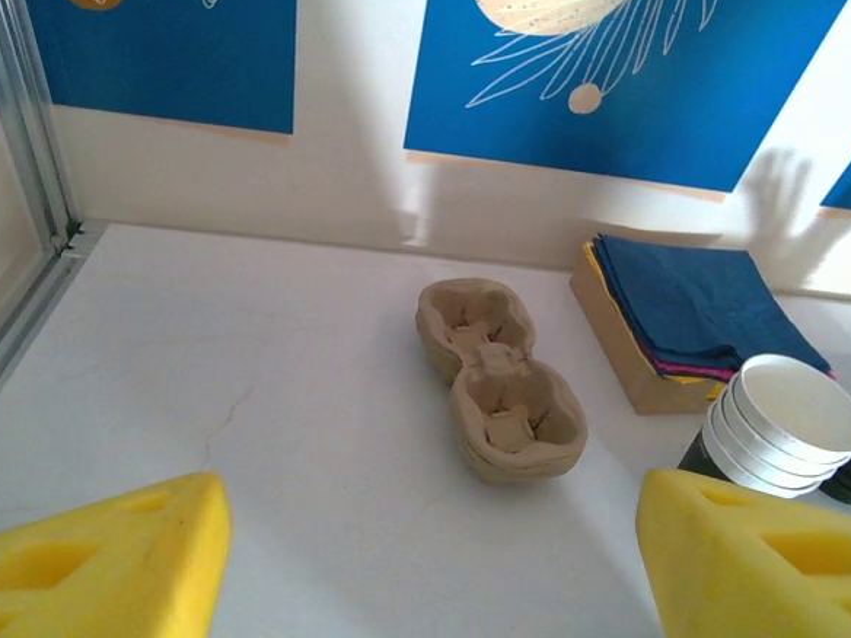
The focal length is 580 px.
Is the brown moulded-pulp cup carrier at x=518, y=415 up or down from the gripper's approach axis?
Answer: down
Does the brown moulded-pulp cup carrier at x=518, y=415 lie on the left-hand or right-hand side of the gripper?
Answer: right
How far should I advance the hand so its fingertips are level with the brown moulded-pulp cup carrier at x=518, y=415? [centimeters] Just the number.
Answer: 34.6
